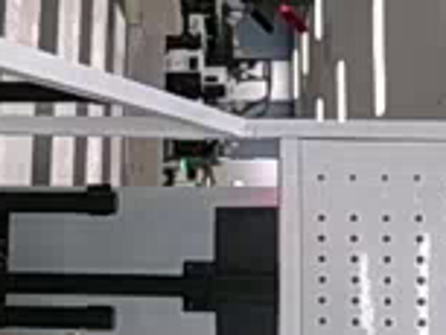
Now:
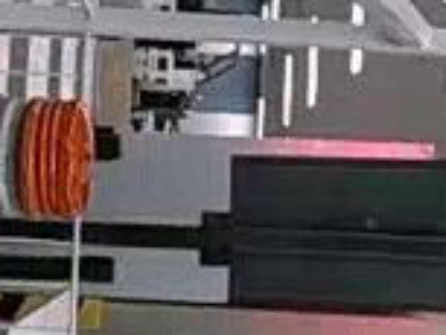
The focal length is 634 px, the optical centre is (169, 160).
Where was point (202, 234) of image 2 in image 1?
[185, 283]
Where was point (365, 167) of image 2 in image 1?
hidden
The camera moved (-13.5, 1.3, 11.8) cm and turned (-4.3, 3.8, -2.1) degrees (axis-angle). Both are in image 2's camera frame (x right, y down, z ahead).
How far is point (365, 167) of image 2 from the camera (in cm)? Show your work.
In image 1: hidden, so can't triangulate
Depth by eye ≈ 135.4 cm
